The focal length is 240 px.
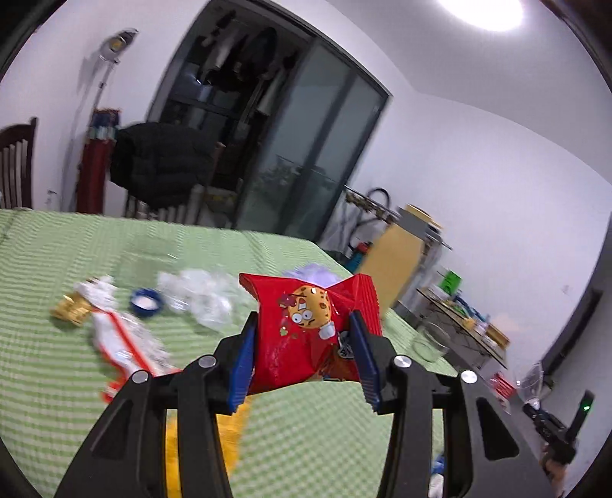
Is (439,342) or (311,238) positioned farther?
(311,238)

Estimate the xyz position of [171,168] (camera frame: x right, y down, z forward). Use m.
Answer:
(-0.555, -0.382, 0.828)

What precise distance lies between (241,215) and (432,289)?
202.8cm

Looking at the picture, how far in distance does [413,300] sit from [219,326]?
8.056 ft

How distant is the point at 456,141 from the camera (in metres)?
2.050

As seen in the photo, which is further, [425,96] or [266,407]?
[425,96]

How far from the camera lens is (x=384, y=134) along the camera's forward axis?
2558 mm

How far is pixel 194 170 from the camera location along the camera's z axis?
2.944ft

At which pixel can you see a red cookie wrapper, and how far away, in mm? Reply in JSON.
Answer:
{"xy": [306, 330], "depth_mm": 108}

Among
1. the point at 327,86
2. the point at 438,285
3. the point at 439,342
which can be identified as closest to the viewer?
the point at 439,342

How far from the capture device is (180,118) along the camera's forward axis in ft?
8.355

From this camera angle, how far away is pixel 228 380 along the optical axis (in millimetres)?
71

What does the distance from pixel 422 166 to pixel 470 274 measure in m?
1.366

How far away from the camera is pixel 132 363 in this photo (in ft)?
0.626

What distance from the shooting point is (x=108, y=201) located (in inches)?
50.11

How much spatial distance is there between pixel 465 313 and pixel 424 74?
105.31 inches

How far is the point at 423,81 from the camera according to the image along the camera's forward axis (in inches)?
78.47

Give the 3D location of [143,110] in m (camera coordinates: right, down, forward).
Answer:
(-1.131, -1.049, 1.123)
